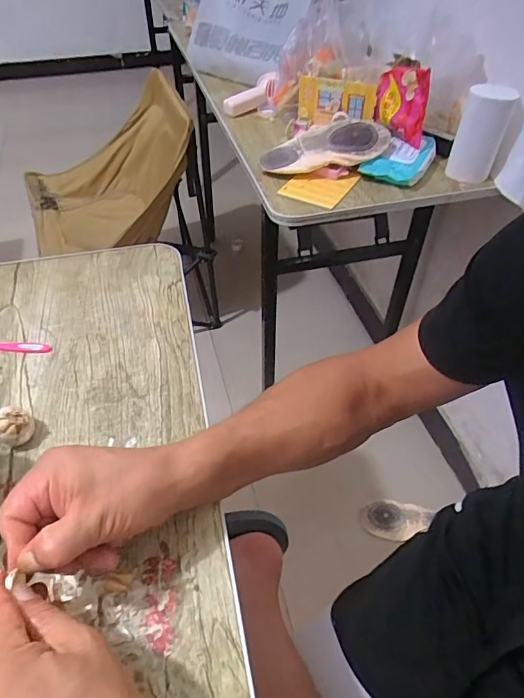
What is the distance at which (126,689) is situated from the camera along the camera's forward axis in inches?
9.35

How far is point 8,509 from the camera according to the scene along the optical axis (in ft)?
0.983

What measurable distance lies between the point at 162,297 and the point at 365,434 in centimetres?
28.7

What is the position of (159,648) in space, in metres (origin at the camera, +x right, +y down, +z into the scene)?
(-0.071, 0.208, 0.321)

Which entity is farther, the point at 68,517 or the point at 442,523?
the point at 442,523

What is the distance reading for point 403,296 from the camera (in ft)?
3.737

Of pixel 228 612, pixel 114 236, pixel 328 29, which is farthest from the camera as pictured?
pixel 114 236

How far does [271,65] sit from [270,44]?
5.2 centimetres

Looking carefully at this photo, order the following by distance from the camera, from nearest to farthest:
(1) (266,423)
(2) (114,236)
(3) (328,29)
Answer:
(1) (266,423) < (3) (328,29) < (2) (114,236)

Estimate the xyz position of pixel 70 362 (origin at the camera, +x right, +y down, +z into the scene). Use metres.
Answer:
(-0.206, 0.014, 0.496)

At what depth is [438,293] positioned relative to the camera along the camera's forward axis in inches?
44.76

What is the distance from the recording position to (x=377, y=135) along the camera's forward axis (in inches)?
29.81

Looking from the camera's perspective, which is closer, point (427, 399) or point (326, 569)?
point (427, 399)

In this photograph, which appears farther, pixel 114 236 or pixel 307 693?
pixel 114 236

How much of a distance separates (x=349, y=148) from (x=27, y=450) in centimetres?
64.3

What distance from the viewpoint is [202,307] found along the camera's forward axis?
1471 millimetres

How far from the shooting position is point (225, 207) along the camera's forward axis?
244.9 cm

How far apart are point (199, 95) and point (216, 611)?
138.4 cm

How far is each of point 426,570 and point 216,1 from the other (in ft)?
3.818

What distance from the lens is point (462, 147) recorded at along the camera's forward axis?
0.722m

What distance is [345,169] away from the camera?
75.5cm

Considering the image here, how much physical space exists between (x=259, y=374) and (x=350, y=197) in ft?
2.862

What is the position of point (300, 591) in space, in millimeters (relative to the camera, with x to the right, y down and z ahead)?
(97, 605, 1150)
